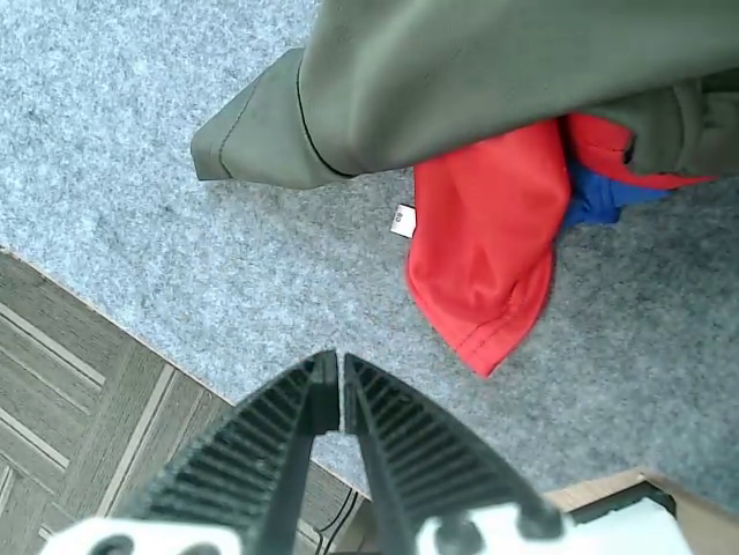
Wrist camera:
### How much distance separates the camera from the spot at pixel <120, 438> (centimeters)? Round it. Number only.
108

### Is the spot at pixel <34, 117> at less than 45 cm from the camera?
Yes.

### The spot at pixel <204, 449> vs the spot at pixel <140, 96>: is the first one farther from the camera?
No.

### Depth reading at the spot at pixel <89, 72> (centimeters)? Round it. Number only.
29

